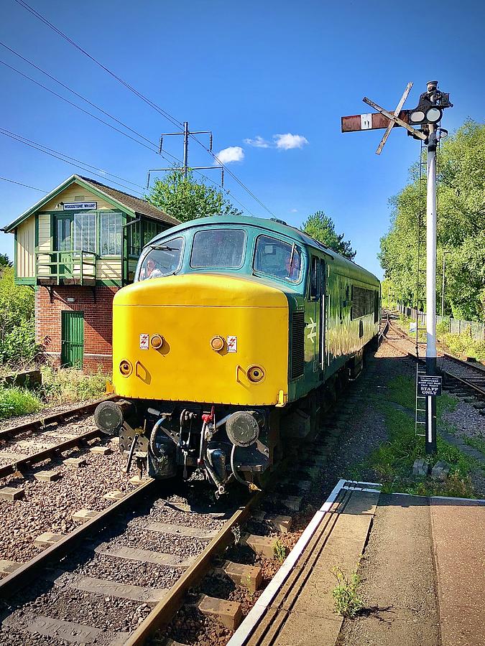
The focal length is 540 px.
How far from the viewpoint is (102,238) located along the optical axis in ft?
59.6

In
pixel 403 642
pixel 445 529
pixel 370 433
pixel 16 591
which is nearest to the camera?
pixel 403 642

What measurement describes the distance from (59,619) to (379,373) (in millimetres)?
15759

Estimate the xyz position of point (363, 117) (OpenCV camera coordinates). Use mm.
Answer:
(1967, -3334, 8750)

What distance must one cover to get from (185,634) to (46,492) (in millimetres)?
3595

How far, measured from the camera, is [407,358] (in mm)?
23047

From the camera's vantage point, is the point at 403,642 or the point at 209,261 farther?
the point at 209,261

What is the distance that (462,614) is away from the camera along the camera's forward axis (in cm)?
414

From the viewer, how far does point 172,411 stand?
21.3 feet

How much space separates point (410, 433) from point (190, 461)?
15.6ft

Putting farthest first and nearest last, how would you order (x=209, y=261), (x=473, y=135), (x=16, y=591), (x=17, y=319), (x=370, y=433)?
1. (x=473, y=135)
2. (x=17, y=319)
3. (x=370, y=433)
4. (x=209, y=261)
5. (x=16, y=591)

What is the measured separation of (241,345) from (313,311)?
187 centimetres

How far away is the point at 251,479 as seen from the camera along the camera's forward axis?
20.7 ft

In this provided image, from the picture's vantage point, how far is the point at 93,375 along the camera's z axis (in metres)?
16.2

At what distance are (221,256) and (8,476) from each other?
4.32 metres

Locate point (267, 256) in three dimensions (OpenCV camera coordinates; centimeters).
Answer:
(33, -88, 718)

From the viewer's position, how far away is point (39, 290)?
18.7 metres

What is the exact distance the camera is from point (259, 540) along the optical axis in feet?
18.5

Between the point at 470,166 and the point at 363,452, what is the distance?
82.4ft

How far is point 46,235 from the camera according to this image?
1892 centimetres

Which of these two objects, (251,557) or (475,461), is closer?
(251,557)

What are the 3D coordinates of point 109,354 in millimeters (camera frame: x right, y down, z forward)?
(-4325, 1040, 17578)
